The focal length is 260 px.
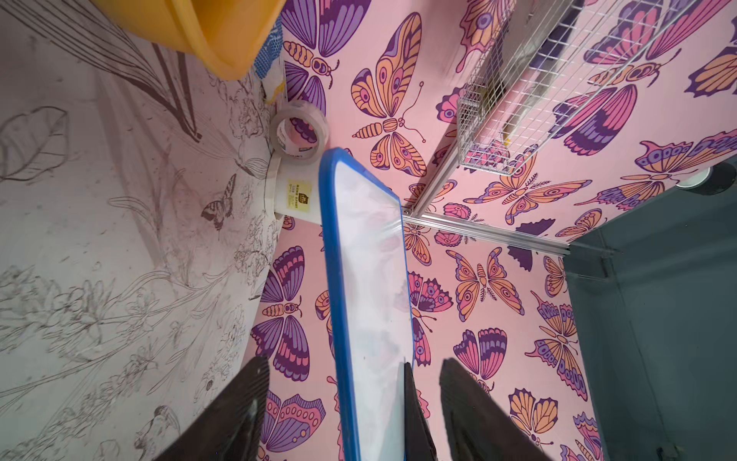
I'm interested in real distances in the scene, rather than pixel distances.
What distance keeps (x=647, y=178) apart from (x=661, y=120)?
0.591ft

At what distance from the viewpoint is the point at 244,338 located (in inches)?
22.32

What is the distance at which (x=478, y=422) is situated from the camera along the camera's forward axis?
0.221 feet

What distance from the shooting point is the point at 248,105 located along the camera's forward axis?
366 mm

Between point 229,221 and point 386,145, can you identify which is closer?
point 229,221

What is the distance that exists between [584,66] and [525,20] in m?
0.238

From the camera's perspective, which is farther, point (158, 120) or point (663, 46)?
point (663, 46)

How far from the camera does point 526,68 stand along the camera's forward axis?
292 millimetres

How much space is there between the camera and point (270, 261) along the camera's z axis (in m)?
0.662

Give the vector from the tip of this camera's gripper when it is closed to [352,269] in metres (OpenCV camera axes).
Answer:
(-0.002, -0.032, 0.020)

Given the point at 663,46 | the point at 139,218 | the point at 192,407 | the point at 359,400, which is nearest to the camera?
the point at 359,400

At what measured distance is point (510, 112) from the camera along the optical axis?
32.5 centimetres

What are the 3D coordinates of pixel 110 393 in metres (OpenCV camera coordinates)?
(-0.202, 0.130, 0.212)

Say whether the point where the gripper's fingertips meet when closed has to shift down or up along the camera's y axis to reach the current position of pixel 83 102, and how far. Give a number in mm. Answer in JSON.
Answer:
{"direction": "up", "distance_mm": 117}

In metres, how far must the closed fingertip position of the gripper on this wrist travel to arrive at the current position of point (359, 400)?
0.025

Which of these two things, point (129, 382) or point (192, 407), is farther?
point (192, 407)

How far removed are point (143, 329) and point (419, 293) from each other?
0.656 metres

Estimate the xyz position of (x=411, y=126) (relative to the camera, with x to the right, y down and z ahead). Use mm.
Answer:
(125, -210, 584)

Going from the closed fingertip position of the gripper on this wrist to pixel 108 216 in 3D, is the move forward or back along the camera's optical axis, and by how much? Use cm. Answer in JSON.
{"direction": "forward", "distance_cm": 8.4}

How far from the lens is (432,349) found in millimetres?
703

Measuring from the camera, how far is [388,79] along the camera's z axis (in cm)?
49.9

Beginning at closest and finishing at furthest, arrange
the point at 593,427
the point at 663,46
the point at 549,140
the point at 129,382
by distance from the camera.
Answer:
the point at 129,382 < the point at 663,46 < the point at 549,140 < the point at 593,427

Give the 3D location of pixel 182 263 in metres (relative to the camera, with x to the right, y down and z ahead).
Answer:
(-0.187, 0.038, 0.279)

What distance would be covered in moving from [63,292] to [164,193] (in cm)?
9.7

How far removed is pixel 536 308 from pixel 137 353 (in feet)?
3.153

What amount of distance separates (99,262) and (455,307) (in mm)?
776

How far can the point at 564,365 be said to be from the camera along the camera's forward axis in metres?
0.750
